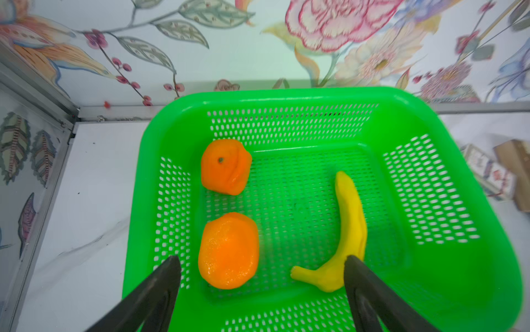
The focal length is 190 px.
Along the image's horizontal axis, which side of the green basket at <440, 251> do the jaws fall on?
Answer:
left
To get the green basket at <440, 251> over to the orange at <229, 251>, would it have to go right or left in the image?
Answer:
left
